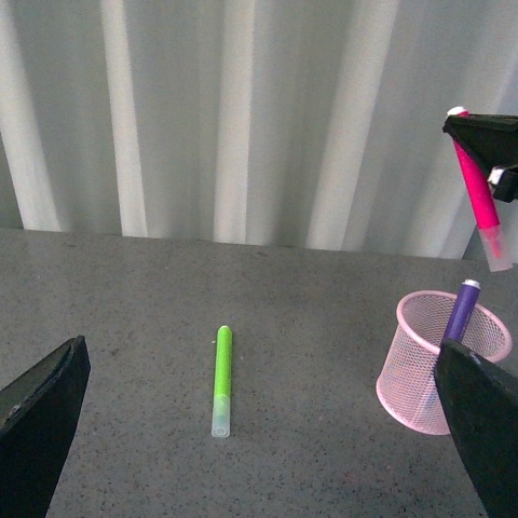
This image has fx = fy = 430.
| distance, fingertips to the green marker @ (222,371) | 336 millimetres |
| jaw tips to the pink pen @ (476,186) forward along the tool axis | 233 millimetres |
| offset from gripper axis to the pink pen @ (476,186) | right by 187 millimetres, then down by 41 millimetres |
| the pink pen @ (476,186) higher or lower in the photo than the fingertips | higher |
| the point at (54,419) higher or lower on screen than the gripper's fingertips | lower |
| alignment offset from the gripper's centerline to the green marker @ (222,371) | left by 4 millimetres, then down by 236 millimetres |
